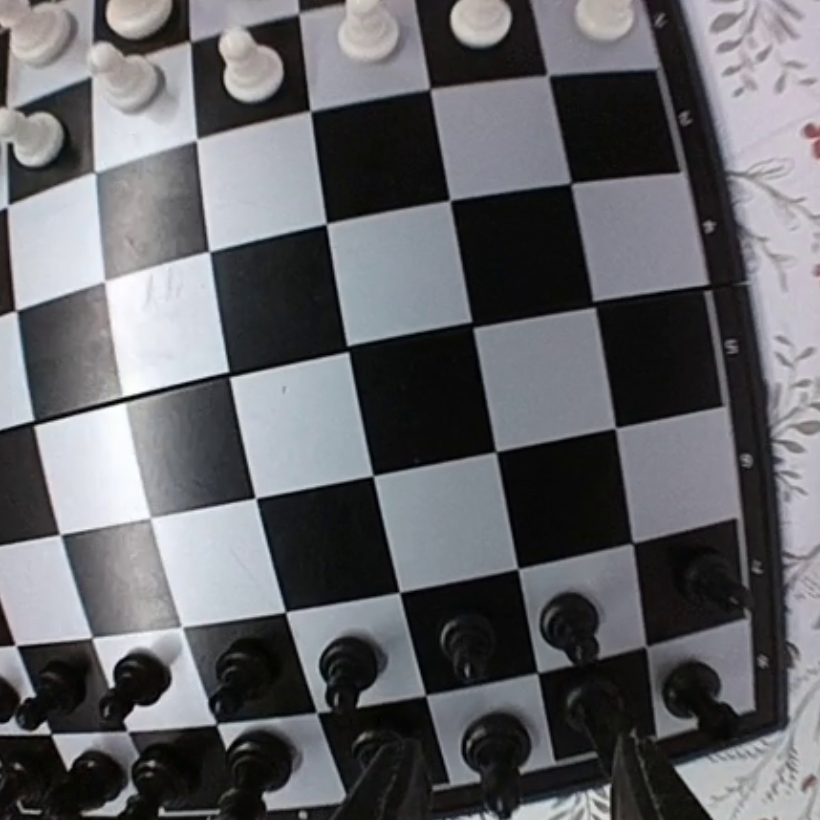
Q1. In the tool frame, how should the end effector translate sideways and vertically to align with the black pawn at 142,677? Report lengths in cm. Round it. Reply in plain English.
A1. The alignment correction needed for the black pawn at 142,677 in gripper coordinates is 10 centimeters left and 4 centimeters down.

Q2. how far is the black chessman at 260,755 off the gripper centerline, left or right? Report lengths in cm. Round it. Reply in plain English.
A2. The left-right offset of the black chessman at 260,755 with respect to the end effector is 7 centimeters left.

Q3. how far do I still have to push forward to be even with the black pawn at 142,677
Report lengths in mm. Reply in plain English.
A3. Only counting the approach direction, the black pawn at 142,677 is forward of the fingertip plane by 49 millimeters.

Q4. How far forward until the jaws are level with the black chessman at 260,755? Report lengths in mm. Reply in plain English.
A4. Along the gripper's pointing direction, the black chessman at 260,755 lies ahead of the fingertips by 43 millimeters.

